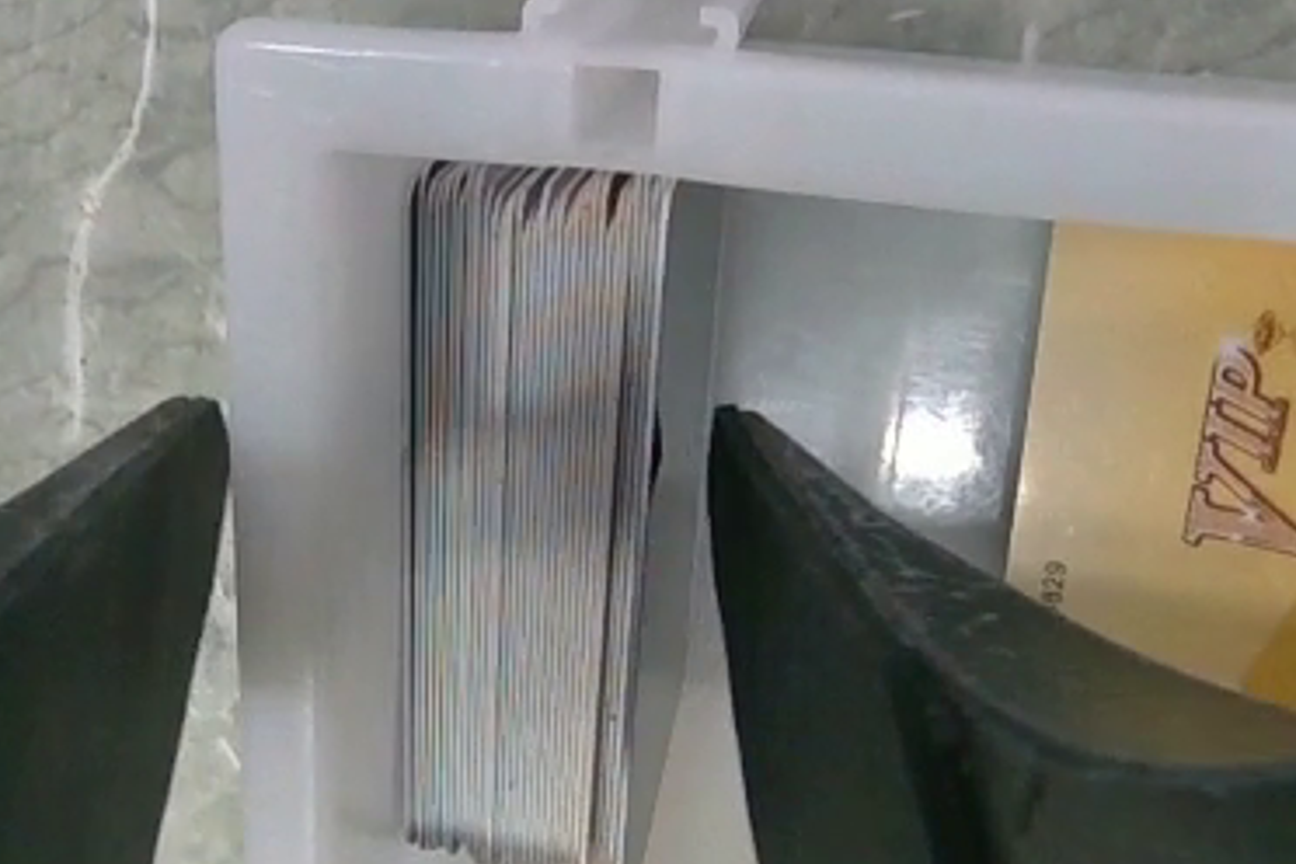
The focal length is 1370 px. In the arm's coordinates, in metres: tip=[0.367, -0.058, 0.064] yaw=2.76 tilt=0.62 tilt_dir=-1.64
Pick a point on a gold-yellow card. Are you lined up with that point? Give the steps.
Gold-yellow card: at (1255, 416)
Spot straight below the gripper: (530, 442)
Gap right in the image ≈ 0.083 m
Gap up in the image ≈ -0.006 m
Image right, in the arm's axes = (cos(yaw), sin(yaw)) = (cos(2.76), sin(2.76)) = (-0.928, 0.372)
Image up, in the arm's axes = (-sin(yaw), cos(yaw)) = (-0.372, -0.928)
Move = gap right * image right + gap up * image up = 0.083 * (-0.928, 0.372) + (-0.006) * (-0.372, -0.928) = (-0.075, 0.036) m
New position = tip + move = (0.367, -0.058) + (-0.075, 0.036) = (0.292, -0.022) m
Distance to move = sqrt((-0.075)^2 + 0.036^2) = 0.083 m
Lined up (within 0.02 m)? 0.083 >= 0.02, so no
